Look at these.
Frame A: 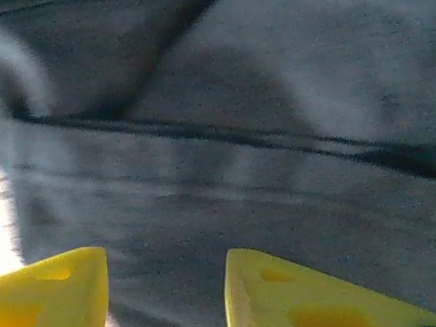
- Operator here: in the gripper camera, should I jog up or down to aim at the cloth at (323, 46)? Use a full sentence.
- Per the wrist feed, pointing the jaws at the cloth at (323, 46) needs a move up.
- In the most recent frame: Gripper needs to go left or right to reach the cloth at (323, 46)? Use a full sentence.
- With respect to the fingers, the cloth at (323, 46) is located on the right.
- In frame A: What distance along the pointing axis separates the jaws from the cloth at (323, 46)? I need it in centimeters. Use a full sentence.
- Counting only the direction the gripper points, the cloth at (323, 46) is ahead of the jaw tips by 9.5 cm.
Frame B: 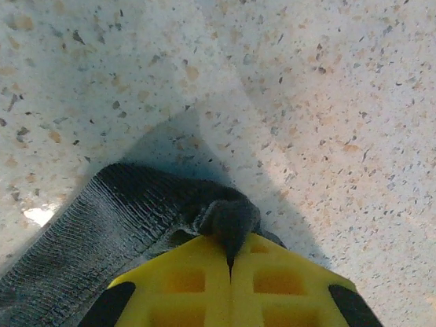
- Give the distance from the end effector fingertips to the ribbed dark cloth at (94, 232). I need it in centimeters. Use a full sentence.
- The gap from the gripper tips to the ribbed dark cloth at (94, 232) is around 4.0 cm.
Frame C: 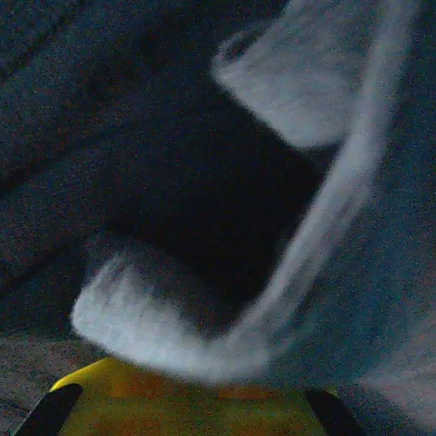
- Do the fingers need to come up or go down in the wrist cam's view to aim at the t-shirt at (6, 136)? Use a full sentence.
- Going by the hand-eye camera, the hand must shift toward the t-shirt at (6, 136) up.
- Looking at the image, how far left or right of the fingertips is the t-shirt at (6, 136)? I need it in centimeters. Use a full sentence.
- The off-center distance of the t-shirt at (6, 136) from the gripper centerline is 3.9 cm left.
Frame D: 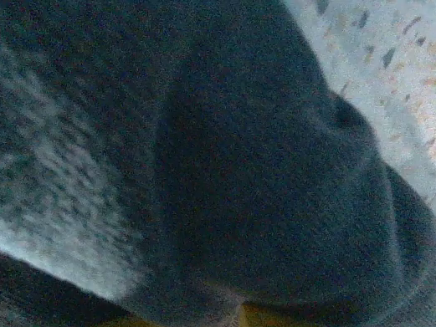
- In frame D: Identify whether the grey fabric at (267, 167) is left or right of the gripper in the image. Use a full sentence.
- To bring the tool in line with the grey fabric at (267, 167), nudge it right.
